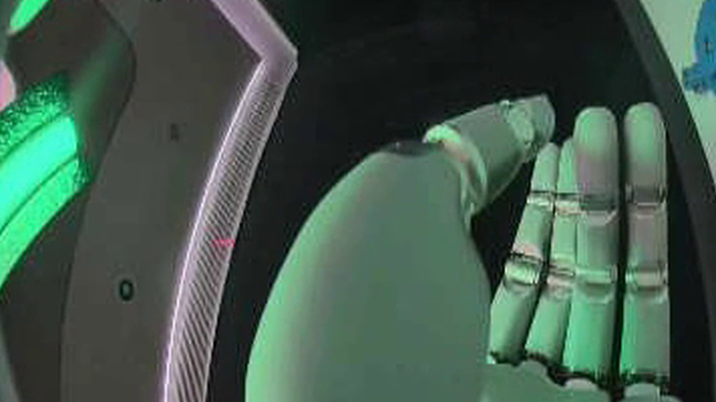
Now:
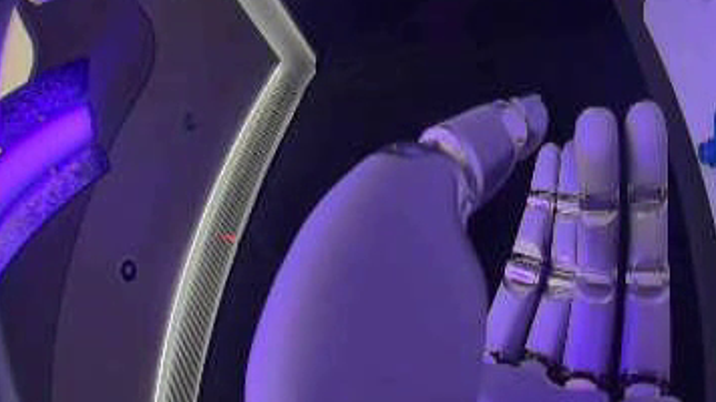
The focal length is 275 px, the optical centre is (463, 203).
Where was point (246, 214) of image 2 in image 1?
[238, 217]
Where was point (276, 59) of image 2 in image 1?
[257, 57]
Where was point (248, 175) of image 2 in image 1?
[238, 178]
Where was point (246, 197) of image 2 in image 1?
[237, 200]
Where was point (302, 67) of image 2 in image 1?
[284, 62]
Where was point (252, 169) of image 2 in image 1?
[241, 172]
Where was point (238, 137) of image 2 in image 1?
[225, 141]
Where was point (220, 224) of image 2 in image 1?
[213, 226]
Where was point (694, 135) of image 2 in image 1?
[677, 65]
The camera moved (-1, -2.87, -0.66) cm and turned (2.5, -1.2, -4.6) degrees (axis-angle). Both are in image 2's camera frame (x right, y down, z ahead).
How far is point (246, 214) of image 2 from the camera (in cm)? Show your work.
Match in image 1: (238, 217)
Lens distortion: too large to triangulate
Depth by eye ≈ 115.9 cm
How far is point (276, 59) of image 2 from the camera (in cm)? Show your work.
Match in image 1: (257, 57)
Lens distortion: too large to triangulate
Depth by eye ≈ 128.8 cm
